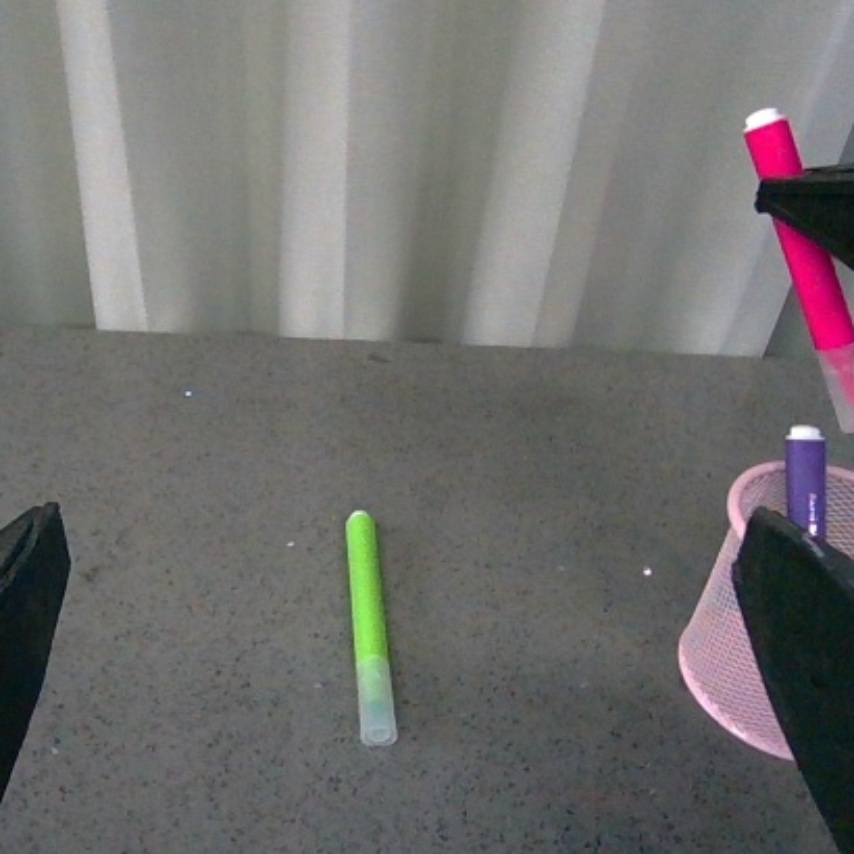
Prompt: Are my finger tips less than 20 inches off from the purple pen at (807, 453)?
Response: Yes.

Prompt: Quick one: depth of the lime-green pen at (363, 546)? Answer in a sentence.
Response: The distance from the camera to the lime-green pen at (363, 546) is 17.6 inches.

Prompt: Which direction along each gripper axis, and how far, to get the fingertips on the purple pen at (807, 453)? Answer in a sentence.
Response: The hand-frame displacement from the fingertips to the purple pen at (807, 453) is 7.9 inches right, 5.5 inches down and 8.3 inches forward.

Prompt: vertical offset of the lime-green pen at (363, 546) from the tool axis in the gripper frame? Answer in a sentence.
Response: Seen from the wrist camera, the lime-green pen at (363, 546) sits off the gripper axis vertically, at 9.4 inches down.

